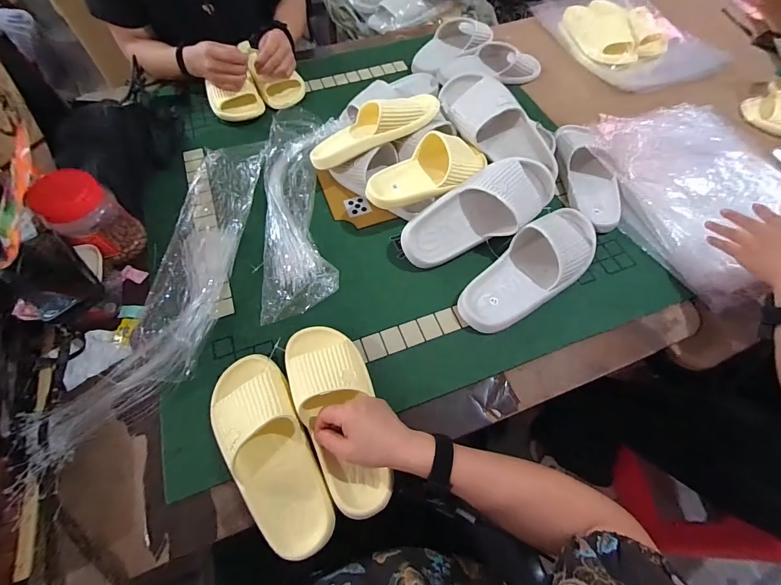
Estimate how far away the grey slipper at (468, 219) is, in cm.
59.5
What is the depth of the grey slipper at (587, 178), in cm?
66.1
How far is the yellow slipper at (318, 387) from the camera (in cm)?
45.7
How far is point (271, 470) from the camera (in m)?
0.405
